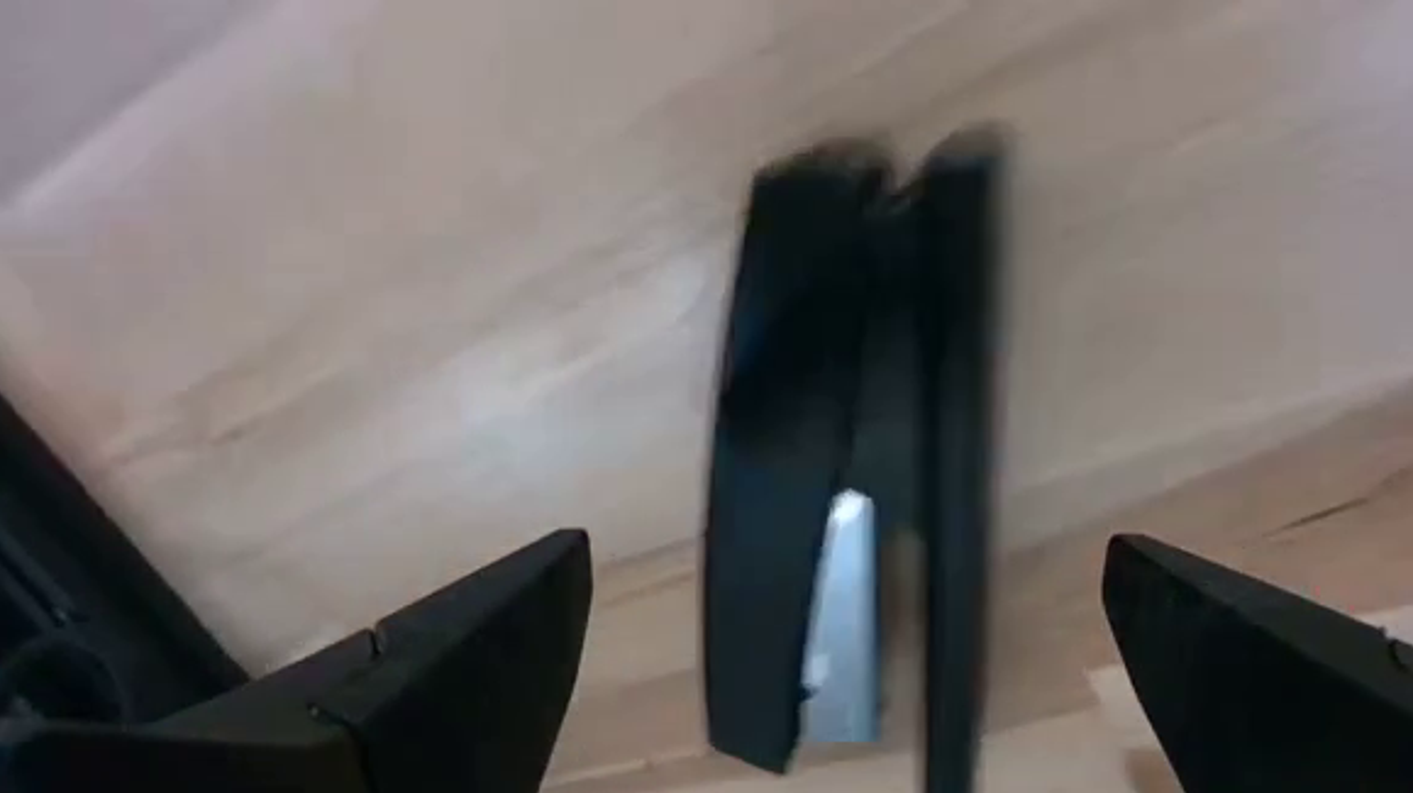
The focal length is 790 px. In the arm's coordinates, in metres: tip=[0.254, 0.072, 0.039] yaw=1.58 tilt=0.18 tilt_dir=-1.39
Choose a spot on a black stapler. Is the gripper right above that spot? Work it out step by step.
Black stapler: at (852, 425)
Where the gripper would land: (863, 518)
Gap right in the picture ≈ -0.002 m
Gap up in the picture ≈ 0.016 m
Picture right, in the arm's axes = (cos(yaw), sin(yaw)) = (cos(1.58), sin(1.58)) = (-0.009, 1.000)
Picture up, in the arm's axes = (-sin(yaw), cos(yaw)) = (-1.000, -0.009)
Move = gap right × picture right + gap up × picture up = -0.002 × (-0.009, 1.000) + 0.016 × (-1.000, -0.009) = (-0.016, -0.002) m
Goal = tip + move = (0.254, 0.072) + (-0.016, -0.002) = (0.238, 0.070) m
Distance to move = √((-0.016)² + (-0.002)²) = 0.016 m
Lined up (within 0.02 m)? 0.016 < 0.02, so yes
